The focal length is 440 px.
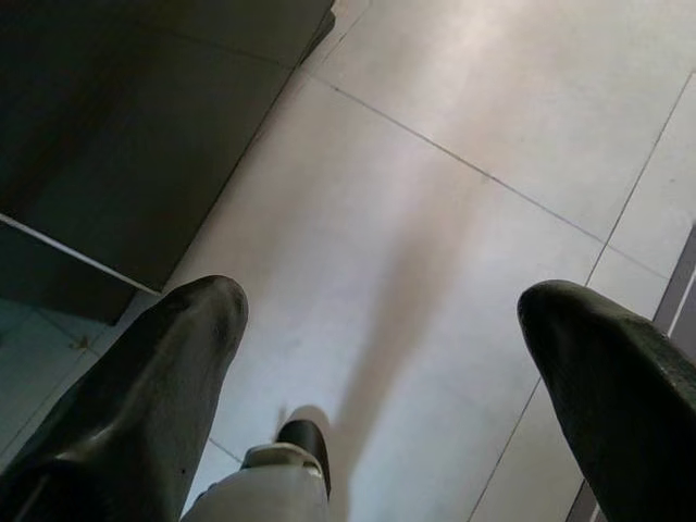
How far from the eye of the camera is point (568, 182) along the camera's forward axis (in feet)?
2.34

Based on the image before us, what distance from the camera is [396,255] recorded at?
0.67m

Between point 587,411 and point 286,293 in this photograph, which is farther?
point 286,293

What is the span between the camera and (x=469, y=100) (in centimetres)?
74.2

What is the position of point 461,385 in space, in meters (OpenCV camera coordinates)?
(0.162, 0.185, 0.628)

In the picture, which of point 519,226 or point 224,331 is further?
point 519,226

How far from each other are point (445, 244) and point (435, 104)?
0.792 ft

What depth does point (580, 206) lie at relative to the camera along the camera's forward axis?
70.2cm

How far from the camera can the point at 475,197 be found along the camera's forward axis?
27.24 inches

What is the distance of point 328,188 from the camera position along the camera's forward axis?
2.263 feet

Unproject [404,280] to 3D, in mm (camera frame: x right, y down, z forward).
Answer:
(83, 37, 660)

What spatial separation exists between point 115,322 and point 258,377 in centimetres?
22.2

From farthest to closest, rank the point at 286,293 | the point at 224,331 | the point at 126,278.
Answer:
the point at 286,293
the point at 126,278
the point at 224,331

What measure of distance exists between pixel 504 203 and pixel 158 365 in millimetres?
692

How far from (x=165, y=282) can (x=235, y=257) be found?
0.11 m

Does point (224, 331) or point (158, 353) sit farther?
point (224, 331)

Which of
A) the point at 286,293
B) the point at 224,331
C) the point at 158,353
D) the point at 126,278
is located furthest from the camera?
the point at 286,293

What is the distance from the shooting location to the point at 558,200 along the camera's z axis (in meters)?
0.70

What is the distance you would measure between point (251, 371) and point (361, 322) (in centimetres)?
17.0

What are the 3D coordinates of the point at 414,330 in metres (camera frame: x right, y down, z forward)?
(0.097, 0.109, 0.643)

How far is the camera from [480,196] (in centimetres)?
69.3

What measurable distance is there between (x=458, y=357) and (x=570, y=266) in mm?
228

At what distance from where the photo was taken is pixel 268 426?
0.60 metres
